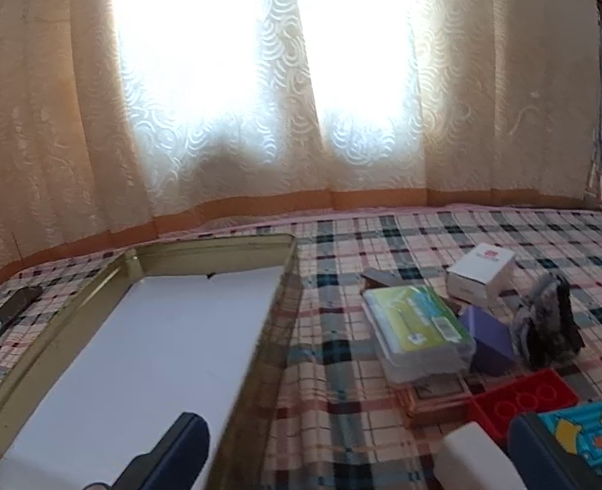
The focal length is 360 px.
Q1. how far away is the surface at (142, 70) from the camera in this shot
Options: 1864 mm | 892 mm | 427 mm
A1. 427 mm

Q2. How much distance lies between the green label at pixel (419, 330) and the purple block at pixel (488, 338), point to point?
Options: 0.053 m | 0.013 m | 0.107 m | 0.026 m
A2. 0.053 m

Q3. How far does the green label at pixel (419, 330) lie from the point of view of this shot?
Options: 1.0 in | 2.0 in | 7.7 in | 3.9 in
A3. 7.7 in

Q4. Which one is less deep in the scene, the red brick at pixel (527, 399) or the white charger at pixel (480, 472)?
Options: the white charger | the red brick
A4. the white charger

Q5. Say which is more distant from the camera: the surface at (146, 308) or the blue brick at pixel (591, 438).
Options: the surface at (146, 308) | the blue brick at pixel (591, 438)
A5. the surface at (146, 308)

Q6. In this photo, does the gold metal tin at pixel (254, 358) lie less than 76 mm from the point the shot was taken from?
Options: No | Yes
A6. No

